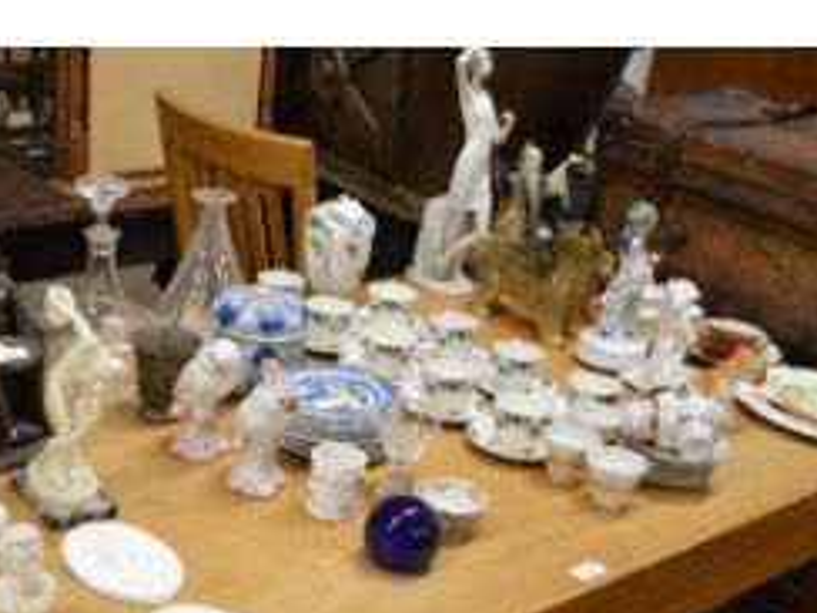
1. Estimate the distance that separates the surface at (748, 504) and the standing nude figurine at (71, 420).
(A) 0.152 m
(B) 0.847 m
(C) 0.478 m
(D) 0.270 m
(B) 0.847 m
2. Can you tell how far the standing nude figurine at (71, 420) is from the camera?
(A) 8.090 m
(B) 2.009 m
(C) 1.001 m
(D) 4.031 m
(B) 2.009 m
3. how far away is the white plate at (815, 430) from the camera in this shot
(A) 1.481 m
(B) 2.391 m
(B) 2.391 m
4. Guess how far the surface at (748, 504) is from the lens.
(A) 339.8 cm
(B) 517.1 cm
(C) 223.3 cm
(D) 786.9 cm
(C) 223.3 cm
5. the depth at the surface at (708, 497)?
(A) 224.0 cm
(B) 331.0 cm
(A) 224.0 cm
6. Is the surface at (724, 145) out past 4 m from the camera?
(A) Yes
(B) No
(B) No
